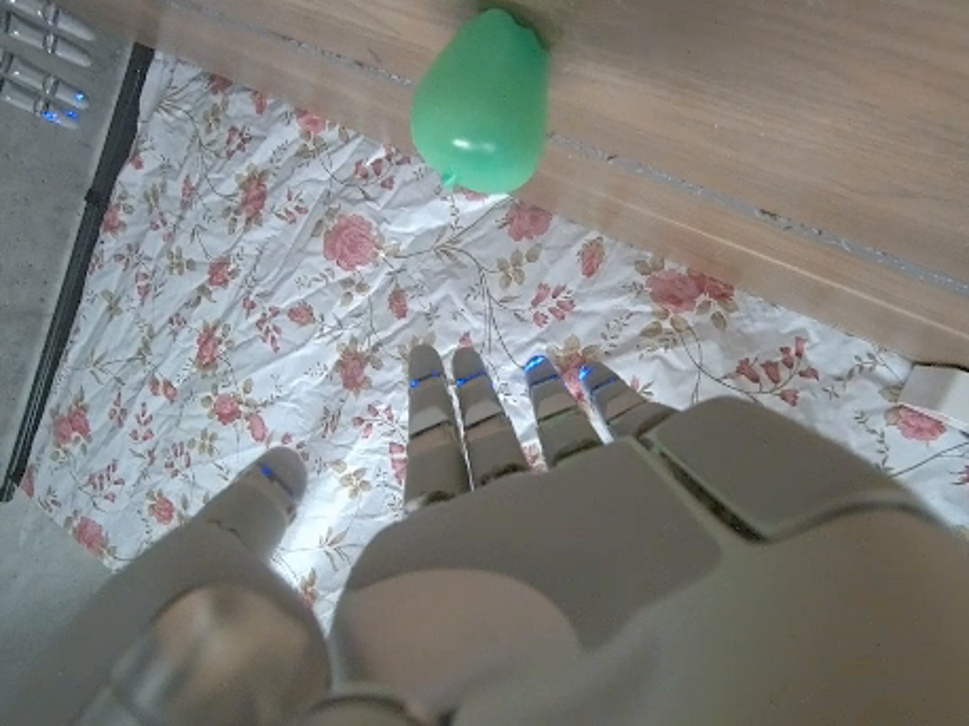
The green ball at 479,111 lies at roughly 22 centimeters from the camera.
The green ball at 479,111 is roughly 6 centimeters across.
